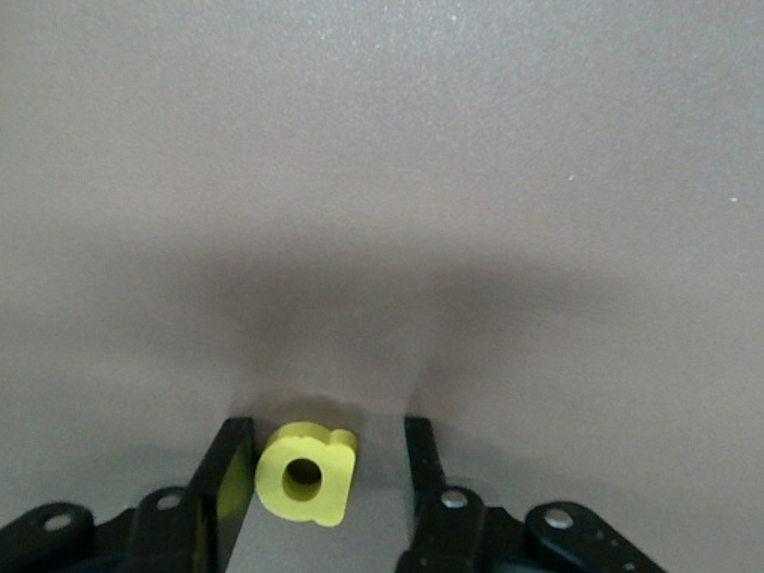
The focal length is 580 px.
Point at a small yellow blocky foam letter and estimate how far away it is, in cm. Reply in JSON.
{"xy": [306, 464], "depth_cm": 15.6}
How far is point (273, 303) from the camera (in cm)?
15.0
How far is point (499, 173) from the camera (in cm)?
14.3
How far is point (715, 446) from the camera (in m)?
0.15
